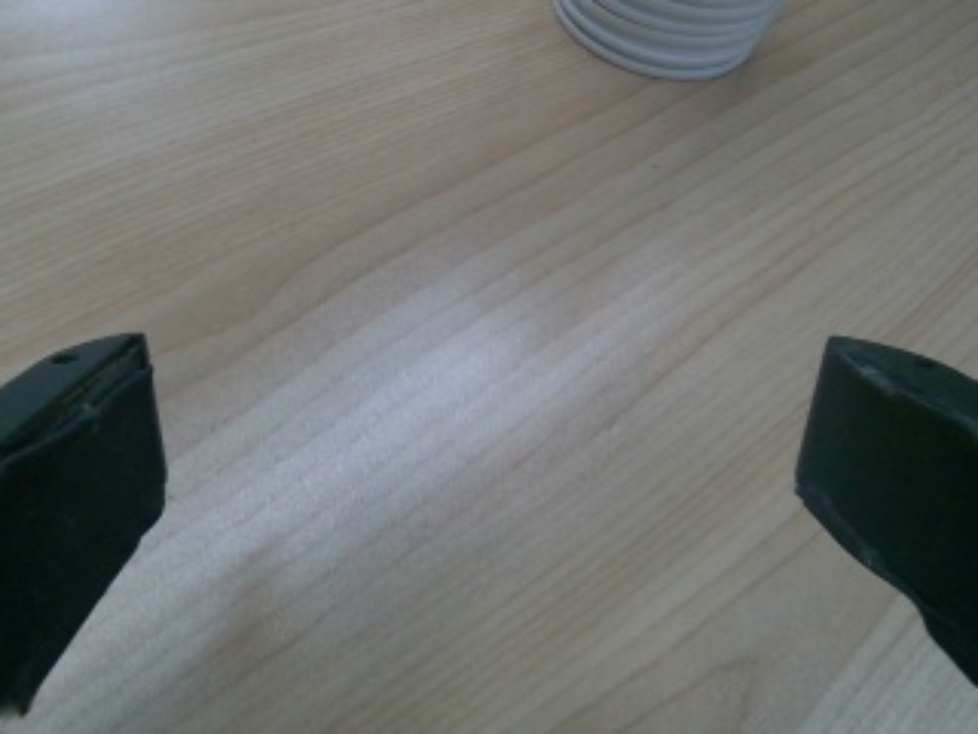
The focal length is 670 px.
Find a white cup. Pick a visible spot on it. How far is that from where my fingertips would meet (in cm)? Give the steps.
Where the fingertips would meet: at (499, 379), depth ≈ 11.2 cm
White cup: at (676, 38), depth ≈ 19.9 cm
Forward = object depth - fingertip depth = 19.9 - 11.2 = 8.7 cm
Right of the fingertips ≈ 6.2 cm
Down from the fingertips ≈ -10.1 cm
Total distance = sqrt(forward^2 + right^2 + down^2) = sqrt(8.7^2 + 6.2^2 + (-10.1)^2) = 14.7 cm
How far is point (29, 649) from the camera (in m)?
0.07
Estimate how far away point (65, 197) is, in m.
0.17
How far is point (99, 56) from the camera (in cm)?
19.1
